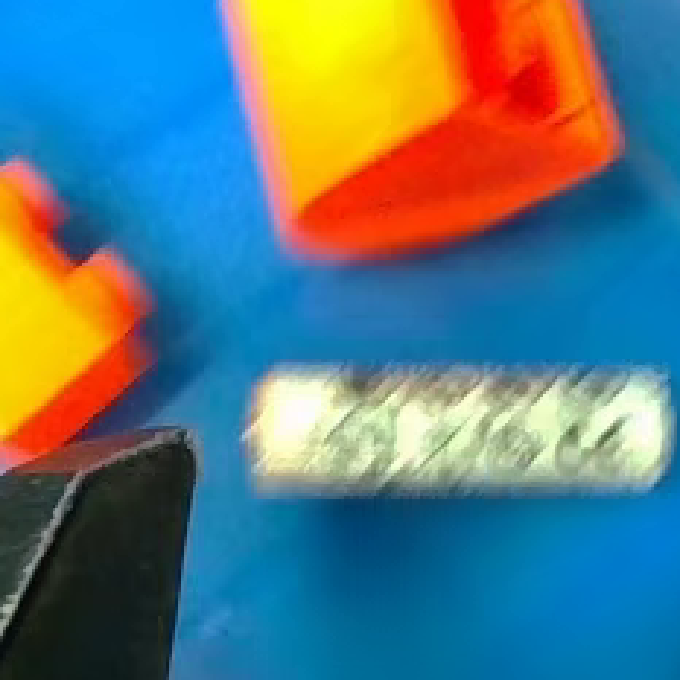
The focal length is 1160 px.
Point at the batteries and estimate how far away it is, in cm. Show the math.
Location: (459, 430)
Opposite edges: (246, 431), (675, 431)
Apparent span = 675 - 246 = 429 px
Physical span: about 5.1 cm
Distance from the camera = focal length * physical span / apparent span = 1160 * 5.1 / 429 = 13.8 cm
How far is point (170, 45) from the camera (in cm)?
14.8
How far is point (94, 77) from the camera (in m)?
0.146
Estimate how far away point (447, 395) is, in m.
0.135
